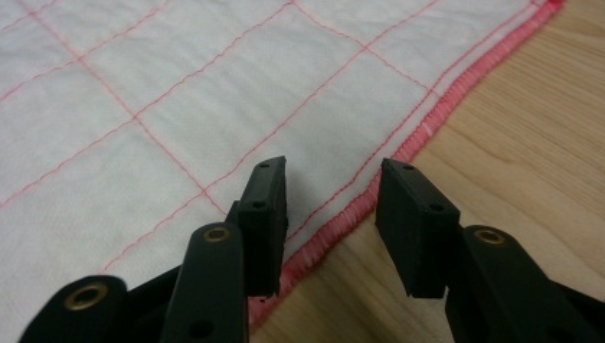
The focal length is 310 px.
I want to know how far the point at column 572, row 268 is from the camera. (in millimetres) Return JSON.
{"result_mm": 102}
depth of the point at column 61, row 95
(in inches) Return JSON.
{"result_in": 5.4}
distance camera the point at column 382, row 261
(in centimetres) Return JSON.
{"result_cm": 10.4}
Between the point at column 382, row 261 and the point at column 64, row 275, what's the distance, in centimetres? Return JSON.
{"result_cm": 10.5}
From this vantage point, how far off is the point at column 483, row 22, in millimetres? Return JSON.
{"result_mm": 153}
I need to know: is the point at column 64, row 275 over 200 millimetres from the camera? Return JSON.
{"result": false}
